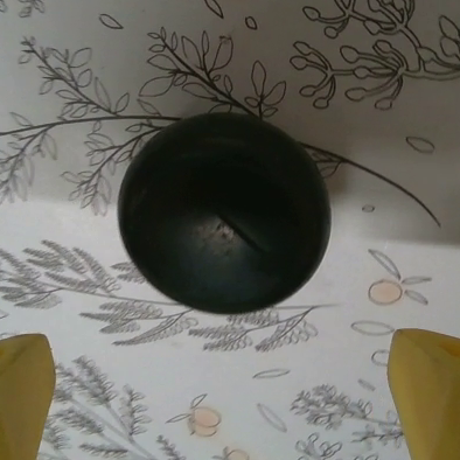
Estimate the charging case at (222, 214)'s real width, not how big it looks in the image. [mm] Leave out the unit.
47
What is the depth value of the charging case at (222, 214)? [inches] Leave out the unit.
3.9
